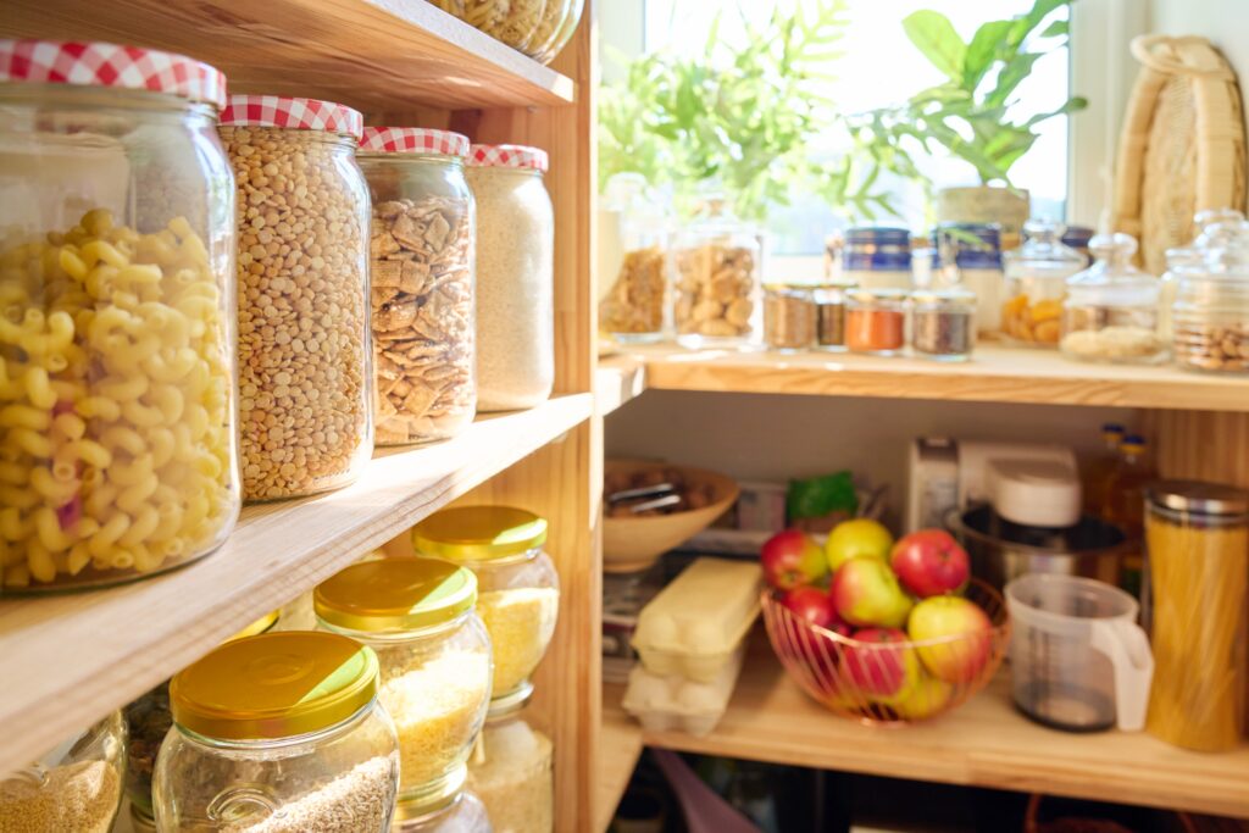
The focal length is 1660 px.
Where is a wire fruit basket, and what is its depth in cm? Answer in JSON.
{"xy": [888, 665], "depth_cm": 175.7}
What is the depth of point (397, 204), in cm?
110.3
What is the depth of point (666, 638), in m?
1.79
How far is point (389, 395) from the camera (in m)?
1.11
